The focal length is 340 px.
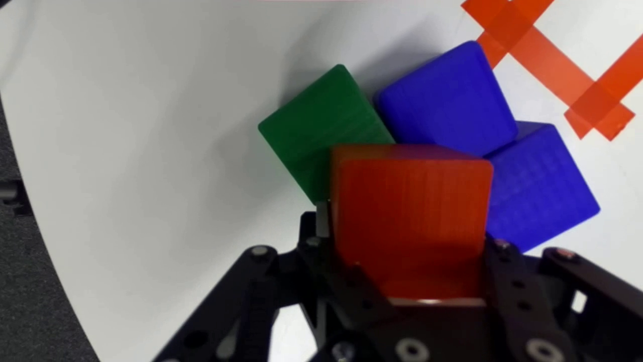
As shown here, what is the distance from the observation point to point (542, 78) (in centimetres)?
19.3

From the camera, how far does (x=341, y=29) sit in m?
0.197

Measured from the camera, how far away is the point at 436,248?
4.73 inches

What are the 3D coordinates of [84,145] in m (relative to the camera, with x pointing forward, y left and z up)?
(0.225, 0.152, 0.023)

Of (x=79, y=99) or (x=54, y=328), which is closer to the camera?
(x=79, y=99)

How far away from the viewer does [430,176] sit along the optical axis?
11.4 cm

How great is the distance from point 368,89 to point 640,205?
0.175m

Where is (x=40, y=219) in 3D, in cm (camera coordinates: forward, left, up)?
(24.0, 19.3, -2.8)

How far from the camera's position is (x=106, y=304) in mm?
252

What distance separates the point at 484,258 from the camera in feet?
0.387

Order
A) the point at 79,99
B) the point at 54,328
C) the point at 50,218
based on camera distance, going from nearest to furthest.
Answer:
the point at 79,99 → the point at 50,218 → the point at 54,328

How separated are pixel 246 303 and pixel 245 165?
135 millimetres

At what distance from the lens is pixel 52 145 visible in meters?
0.227

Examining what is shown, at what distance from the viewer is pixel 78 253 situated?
9.61 inches

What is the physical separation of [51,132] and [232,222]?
13.1cm

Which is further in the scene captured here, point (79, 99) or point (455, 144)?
point (79, 99)

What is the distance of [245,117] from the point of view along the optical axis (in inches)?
8.38

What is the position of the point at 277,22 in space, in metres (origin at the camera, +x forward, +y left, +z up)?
(0.199, 0.022, 0.091)

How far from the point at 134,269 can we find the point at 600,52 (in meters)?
0.319

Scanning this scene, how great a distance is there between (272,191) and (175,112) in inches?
3.07

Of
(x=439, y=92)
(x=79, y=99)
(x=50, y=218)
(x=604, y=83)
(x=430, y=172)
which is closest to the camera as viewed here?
(x=430, y=172)

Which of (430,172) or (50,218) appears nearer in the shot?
(430,172)

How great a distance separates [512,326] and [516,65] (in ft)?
0.546
